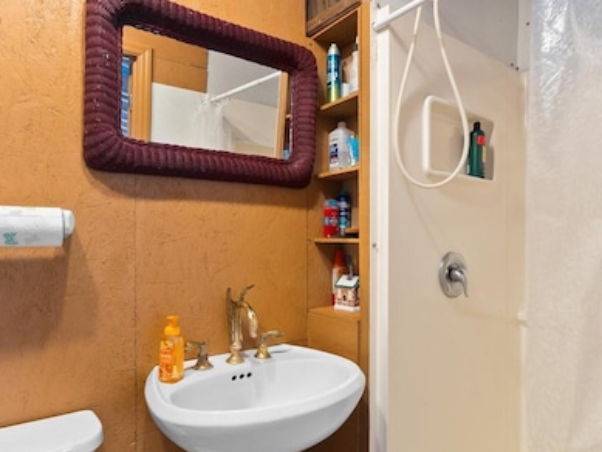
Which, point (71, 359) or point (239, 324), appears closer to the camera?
point (71, 359)

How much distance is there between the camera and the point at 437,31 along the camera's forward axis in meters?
1.25

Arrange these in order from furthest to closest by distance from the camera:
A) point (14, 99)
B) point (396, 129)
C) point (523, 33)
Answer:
point (523, 33) → point (396, 129) → point (14, 99)

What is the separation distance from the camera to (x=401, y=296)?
125cm

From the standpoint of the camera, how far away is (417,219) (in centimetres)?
129

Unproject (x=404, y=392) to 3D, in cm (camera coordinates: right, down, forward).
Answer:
(31, 49, 126)

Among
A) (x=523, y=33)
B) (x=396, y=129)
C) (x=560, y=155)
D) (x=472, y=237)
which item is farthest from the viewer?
(x=523, y=33)

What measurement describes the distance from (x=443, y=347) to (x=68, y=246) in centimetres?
112

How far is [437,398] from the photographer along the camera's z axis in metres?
1.35

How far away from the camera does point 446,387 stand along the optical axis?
1.37 metres

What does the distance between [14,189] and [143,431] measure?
2.29 feet

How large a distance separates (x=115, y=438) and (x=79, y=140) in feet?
2.54

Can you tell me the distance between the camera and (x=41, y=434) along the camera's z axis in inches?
36.5

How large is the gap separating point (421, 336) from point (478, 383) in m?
0.38

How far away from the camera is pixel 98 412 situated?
3.58ft

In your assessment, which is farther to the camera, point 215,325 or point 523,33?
point 523,33

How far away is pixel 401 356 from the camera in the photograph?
1255mm

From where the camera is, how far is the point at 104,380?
3.60ft

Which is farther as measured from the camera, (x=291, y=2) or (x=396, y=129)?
(x=291, y=2)

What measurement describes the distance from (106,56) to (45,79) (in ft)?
0.49

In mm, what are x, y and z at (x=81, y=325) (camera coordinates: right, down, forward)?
(-549, 252, 1071)

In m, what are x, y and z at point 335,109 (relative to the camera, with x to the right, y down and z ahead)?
(0.11, -0.39, 1.45)

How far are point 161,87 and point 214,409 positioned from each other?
882mm
